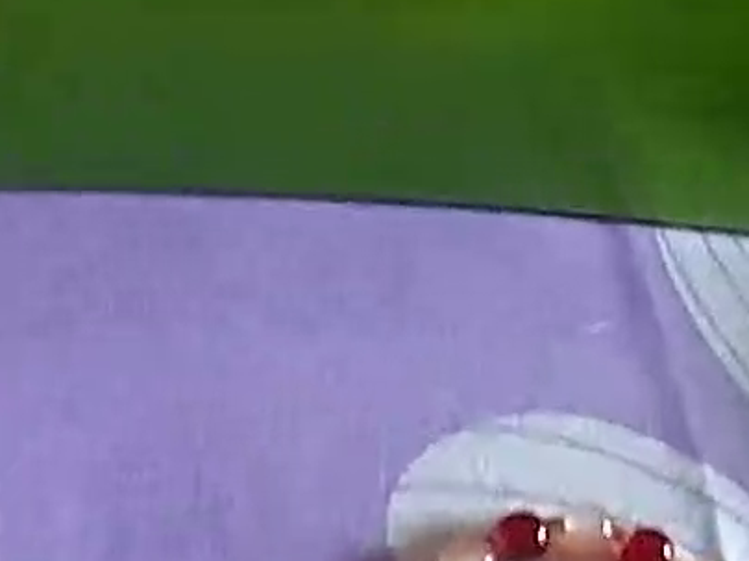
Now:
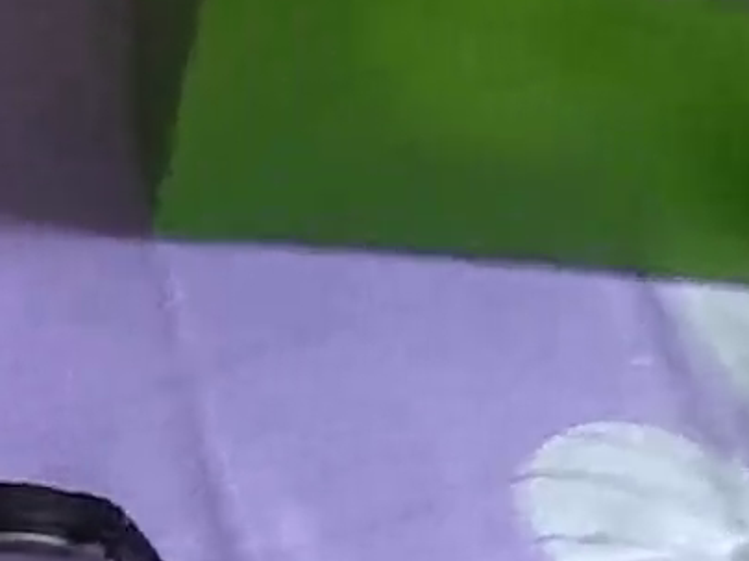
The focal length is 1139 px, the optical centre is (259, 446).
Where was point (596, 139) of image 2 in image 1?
[517, 43]
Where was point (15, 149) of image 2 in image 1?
out of view
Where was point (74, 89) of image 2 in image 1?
out of view
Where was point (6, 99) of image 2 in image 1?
out of view
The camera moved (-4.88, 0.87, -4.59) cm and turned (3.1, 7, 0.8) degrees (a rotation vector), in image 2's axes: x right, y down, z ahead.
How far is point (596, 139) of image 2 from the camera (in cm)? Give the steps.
In image 1: (517, 43)
Lens distortion: too large to triangulate
Depth by eye: about 21.3 cm
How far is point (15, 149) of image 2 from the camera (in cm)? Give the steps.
In image 1: out of view, so can't triangulate
Depth by eye: about 22.7 cm
